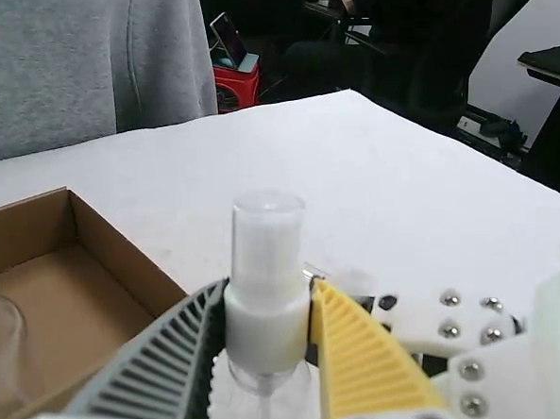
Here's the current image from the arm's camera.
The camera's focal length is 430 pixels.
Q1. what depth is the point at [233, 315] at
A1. about 0.112m

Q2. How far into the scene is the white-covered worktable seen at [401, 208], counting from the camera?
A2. about 0.478m

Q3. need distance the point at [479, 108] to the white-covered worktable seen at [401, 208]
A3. about 3.103m

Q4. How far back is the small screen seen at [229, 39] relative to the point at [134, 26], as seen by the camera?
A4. about 1.378m

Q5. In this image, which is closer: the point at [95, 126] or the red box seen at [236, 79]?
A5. the point at [95, 126]

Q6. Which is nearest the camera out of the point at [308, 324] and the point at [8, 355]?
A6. the point at [308, 324]

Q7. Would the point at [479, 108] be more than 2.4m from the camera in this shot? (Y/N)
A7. Y

